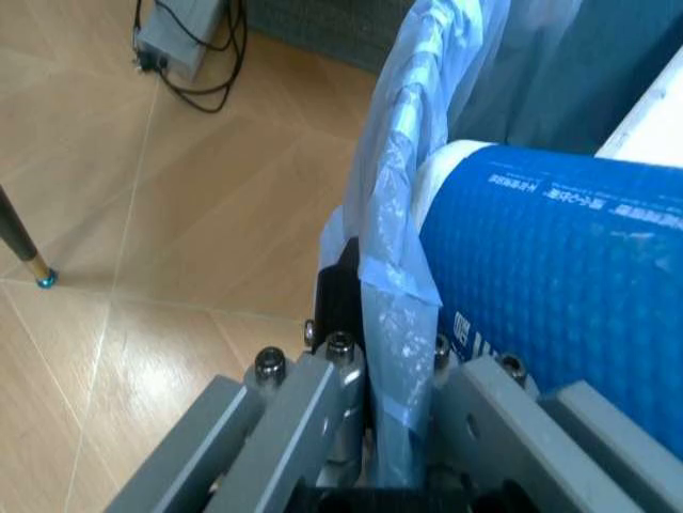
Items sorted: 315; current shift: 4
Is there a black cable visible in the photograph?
Yes, there is.
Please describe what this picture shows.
A grey mechanical gripper is positioned around translucent, bluish plastic film beside a blue textured object with white printing, above a tan tiled floor.
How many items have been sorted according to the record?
315 items
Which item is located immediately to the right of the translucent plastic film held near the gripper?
The blue textured object with white printing is next to the film on its right.
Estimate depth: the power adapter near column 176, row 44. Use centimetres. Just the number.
88.9
